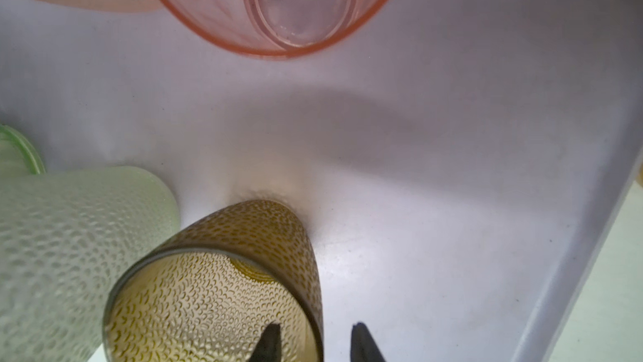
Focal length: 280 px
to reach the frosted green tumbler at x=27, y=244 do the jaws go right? No
